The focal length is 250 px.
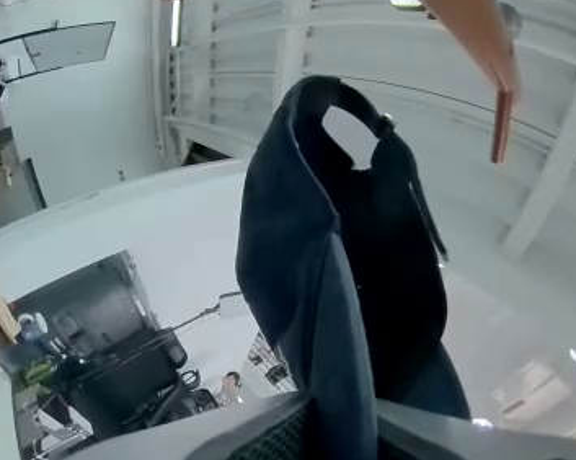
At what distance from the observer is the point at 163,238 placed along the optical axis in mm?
1424

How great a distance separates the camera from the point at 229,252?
190.6cm

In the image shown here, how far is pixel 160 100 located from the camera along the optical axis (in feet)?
12.794

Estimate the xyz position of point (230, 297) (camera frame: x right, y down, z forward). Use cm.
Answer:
(-34.8, 39.9, 143.1)

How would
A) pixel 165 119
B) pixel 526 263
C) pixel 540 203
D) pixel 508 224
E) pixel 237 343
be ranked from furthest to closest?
pixel 165 119
pixel 237 343
pixel 508 224
pixel 526 263
pixel 540 203

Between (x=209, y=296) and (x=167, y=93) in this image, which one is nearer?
(x=209, y=296)

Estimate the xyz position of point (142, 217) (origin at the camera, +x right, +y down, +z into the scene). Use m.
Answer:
(-0.759, -0.080, 1.227)

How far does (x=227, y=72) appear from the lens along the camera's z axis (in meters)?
2.724

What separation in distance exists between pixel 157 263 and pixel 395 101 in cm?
185.3

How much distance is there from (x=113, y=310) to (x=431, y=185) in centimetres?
220.1

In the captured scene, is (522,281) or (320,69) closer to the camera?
(522,281)

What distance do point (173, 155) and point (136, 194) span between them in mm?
3465

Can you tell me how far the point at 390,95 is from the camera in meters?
1.466

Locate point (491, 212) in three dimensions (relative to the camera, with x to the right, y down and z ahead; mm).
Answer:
(1166, -139, 1160)

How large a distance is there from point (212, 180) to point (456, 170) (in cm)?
142.1

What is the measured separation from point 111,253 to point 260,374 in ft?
20.628

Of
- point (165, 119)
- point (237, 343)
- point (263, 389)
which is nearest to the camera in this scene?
point (237, 343)

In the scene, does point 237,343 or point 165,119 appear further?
point 165,119

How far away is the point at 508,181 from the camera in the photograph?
1.054 meters

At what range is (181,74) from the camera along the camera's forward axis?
343.7cm

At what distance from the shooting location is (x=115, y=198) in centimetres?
116.7

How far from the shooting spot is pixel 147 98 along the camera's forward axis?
391.5 centimetres

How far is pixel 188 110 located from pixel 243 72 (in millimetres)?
1474
